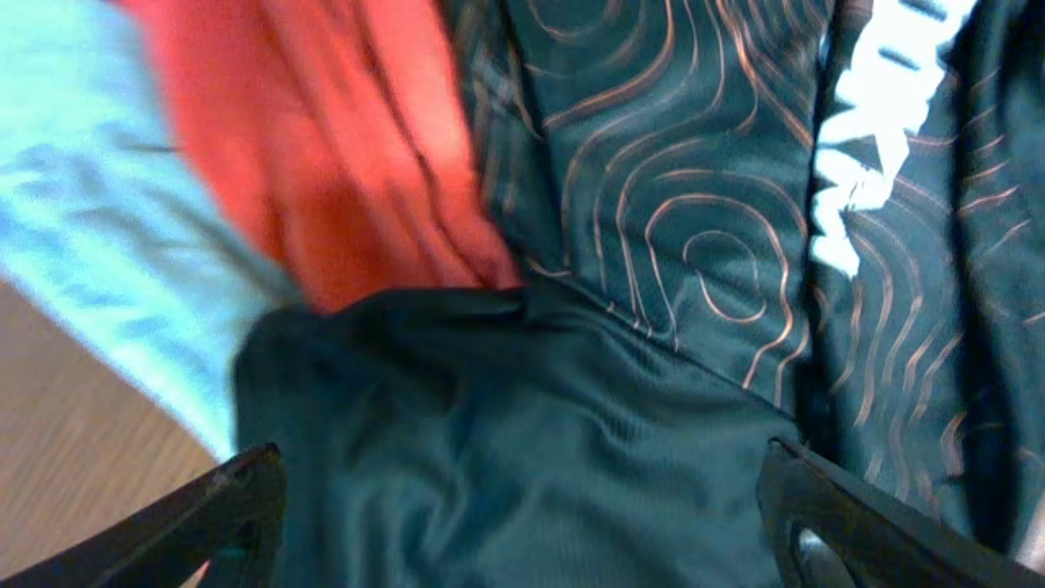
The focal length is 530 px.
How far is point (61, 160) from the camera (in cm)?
19.7
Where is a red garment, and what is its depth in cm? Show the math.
Position in the image: (311, 82)
Edge pixels: (203, 176), (459, 101)
Size in the image = sqrt((459 - 203)^2 + (176 - 101)^2) = 267 px
Actual size ≈ 9.4 cm
Distance from the camera = focal length * actual size / size in the image = 530 * 9.4 / 267 = 18.7 cm
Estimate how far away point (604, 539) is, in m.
0.17
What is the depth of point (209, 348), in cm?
19.1
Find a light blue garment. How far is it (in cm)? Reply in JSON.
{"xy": [124, 255], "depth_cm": 19.5}
